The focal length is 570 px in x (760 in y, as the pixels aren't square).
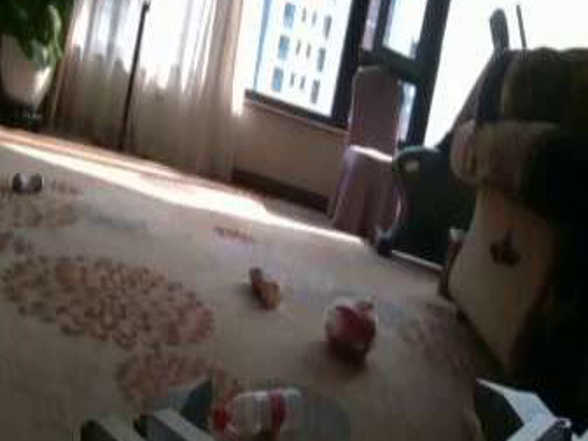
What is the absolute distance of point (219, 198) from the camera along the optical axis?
11.221 feet

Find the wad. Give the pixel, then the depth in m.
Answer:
(349,329), 1.648 m

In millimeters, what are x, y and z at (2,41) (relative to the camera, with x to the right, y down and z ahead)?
(-1729, -801, 3414)

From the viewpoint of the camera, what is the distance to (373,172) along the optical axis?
3.684 metres

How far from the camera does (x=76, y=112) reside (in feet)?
13.533

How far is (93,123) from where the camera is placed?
13.499 feet

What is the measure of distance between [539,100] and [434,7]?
2.209 meters

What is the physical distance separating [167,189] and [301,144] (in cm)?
132.9

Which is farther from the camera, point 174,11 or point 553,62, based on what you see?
point 174,11

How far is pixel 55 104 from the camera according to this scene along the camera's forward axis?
4141 millimetres

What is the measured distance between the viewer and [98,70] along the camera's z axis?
4093 millimetres

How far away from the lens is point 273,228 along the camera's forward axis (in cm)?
310.1

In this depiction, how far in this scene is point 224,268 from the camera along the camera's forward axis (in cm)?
213.5

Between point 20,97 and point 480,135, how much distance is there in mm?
2711

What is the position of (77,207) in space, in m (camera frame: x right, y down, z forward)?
(-0.857, -0.040, 2.283)

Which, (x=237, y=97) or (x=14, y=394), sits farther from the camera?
(x=237, y=97)

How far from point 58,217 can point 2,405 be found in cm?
118.3

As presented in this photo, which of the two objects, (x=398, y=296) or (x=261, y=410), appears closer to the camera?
(x=261, y=410)

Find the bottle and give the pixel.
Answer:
(261, 413)
